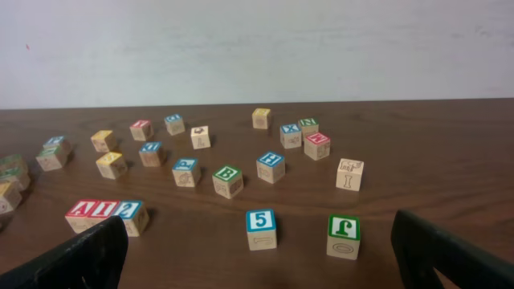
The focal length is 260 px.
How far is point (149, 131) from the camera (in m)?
0.524
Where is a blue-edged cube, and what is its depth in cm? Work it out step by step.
Pixel: (186, 168)
Edges: (186, 158), (186, 186)
Size in pixels = 186 - 158 = 28 px
Real size ≈ 4.1 cm
Distance from the camera = focal length × real size / size in pixels = 260 × 4.1 / 28 = 38.1 cm
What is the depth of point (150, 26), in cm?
57.4
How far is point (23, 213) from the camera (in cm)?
36.7
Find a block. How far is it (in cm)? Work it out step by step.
Pixel: (343, 241)
Edges: (342, 257), (345, 216)
Size in pixels = √((345 - 342)² + (257 - 216)²) = 41 px
Real size ≈ 4.0 cm
Distance from the camera = focal length × real size / size in pixels = 260 × 4.0 / 41 = 25.4 cm
